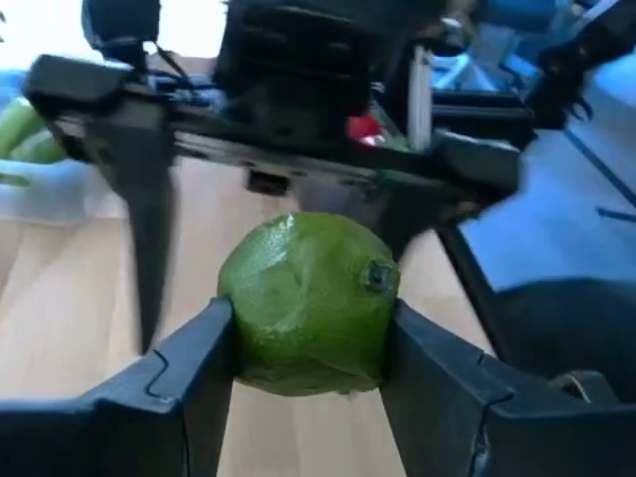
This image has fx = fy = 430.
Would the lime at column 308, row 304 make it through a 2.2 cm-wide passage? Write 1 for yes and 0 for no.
0
